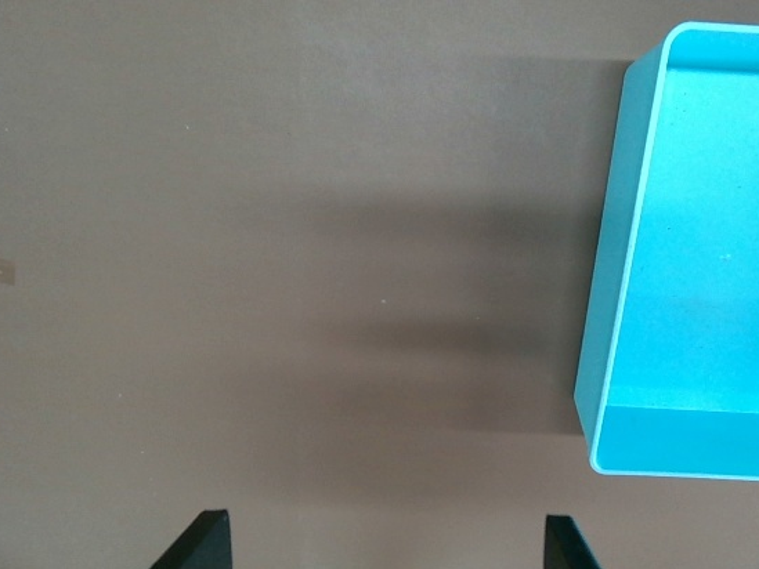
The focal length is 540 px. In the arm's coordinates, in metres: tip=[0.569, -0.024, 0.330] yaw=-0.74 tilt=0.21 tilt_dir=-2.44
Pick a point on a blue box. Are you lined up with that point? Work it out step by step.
Blue box: pixel (723, 365)
Where the gripper would land: (421, 281)
Gap right in the image ≈ 0.284 m
Gap up in the image ≈ -0.082 m
Image right, in the arm's axes = (cos(yaw), sin(yaw)) = (cos(-0.74), sin(-0.74)) = (0.738, -0.674)
Image up, in the arm's axes = (-sin(yaw), cos(yaw)) = (0.674, 0.738)
Move = gap right * image right + gap up * image up = 0.284 * (0.738, -0.674) + (-0.082) * (0.674, 0.738) = (0.154, -0.252) m
Target = tip + move = (0.569, -0.024) + (0.154, -0.252) = (0.723, -0.276) m
Distance to move = sqrt(0.154^2 + (-0.252)^2) = 0.295 m
Lined up (within 0.02 m)? 0.295 >= 0.02, so no
